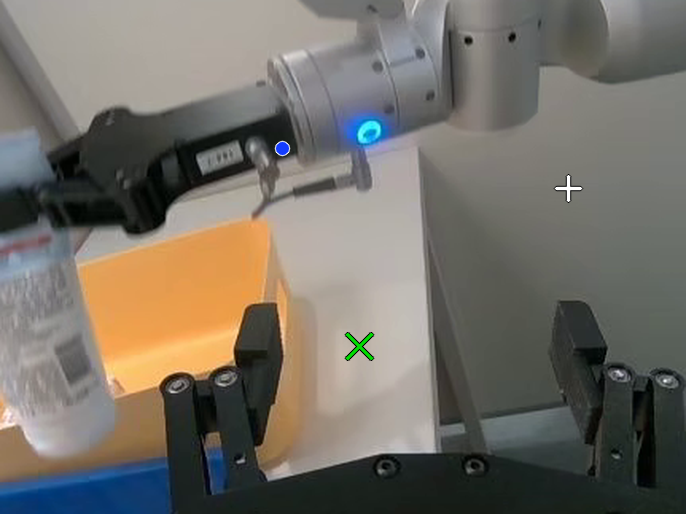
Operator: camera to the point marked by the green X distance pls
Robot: Approximately 21.6 in.
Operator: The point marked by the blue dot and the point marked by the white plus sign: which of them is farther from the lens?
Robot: Farther: the point marked by the white plus sign
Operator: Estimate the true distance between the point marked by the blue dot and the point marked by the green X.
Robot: It comes to 11.0 in.
